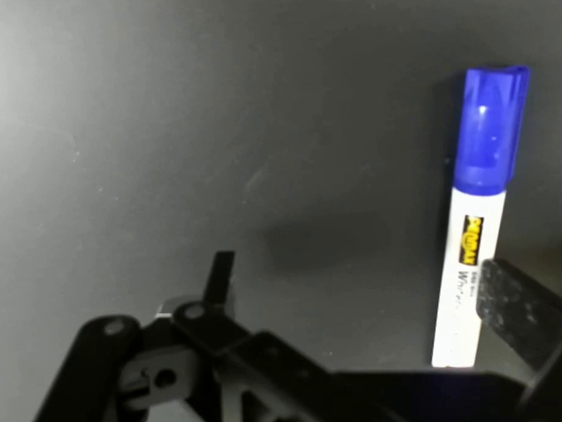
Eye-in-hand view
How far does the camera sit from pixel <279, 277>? About 0.176 m from the camera.
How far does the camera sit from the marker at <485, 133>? About 0.136 m from the camera.
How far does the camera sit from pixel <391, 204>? About 0.162 m from the camera.
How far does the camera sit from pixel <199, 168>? About 0.156 m from the camera.
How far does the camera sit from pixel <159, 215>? About 0.164 m from the camera.
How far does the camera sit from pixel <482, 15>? About 0.134 m from the camera.
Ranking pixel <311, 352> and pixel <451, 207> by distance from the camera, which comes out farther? It's pixel <311, 352>.
